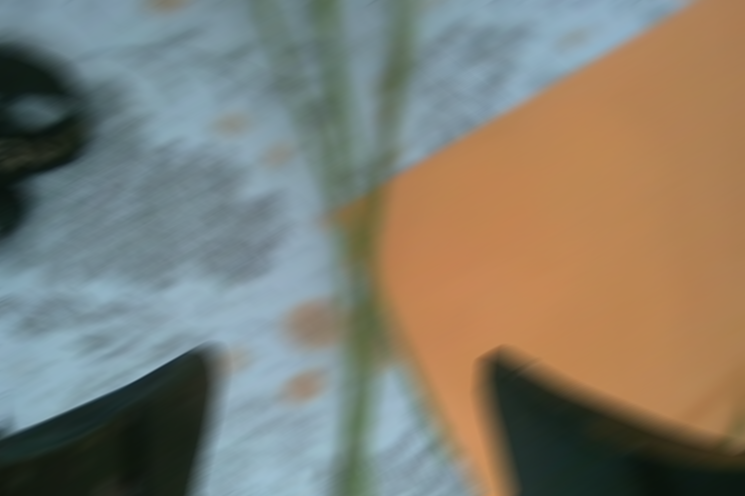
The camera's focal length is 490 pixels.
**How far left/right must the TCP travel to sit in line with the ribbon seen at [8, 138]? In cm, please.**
Left 15.3 centimeters

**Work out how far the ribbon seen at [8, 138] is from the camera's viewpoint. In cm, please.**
21.6 centimeters

